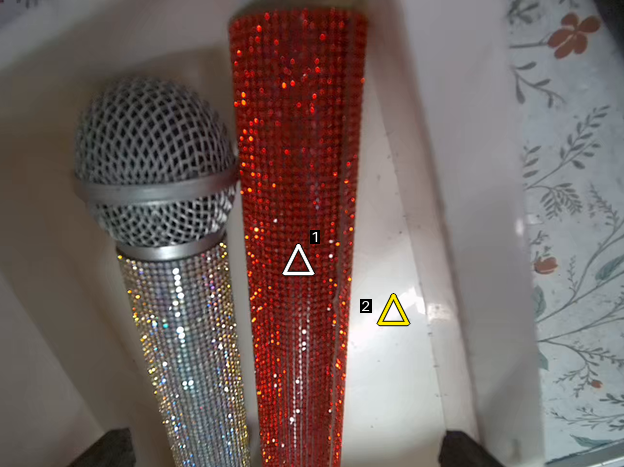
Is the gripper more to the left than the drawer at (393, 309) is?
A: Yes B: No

A

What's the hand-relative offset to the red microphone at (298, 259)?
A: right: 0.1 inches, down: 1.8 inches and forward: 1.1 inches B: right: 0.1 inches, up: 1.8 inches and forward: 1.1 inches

B

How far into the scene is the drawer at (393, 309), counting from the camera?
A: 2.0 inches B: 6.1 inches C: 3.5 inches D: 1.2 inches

B

